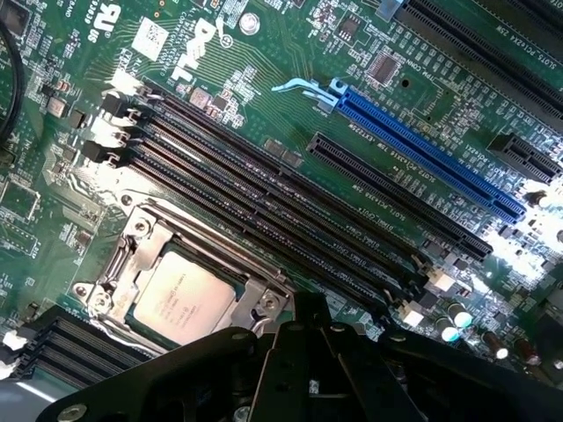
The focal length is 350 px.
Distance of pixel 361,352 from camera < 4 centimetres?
No

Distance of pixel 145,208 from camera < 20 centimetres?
Yes

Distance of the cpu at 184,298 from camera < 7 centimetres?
No

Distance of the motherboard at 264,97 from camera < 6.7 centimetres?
No

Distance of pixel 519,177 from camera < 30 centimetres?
Yes

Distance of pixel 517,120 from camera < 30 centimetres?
Yes

